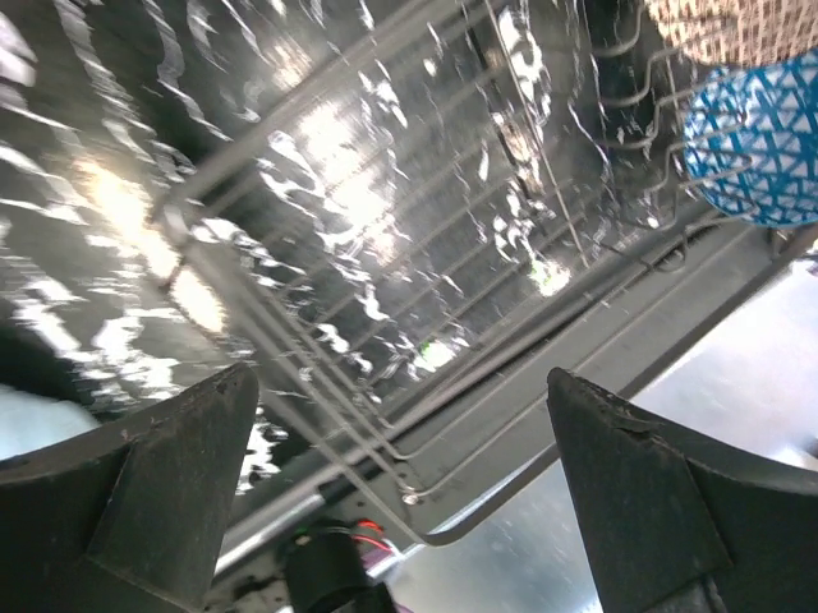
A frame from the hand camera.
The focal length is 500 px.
the blue patterned bowl near (759, 166) side-to-side offset (cm) = 22.5 right
fingertips → the beige bowl near (771, 31) (cm) = 28.6
the blue patterned bowl near (759, 166) depth estimate (cm) = 31.7
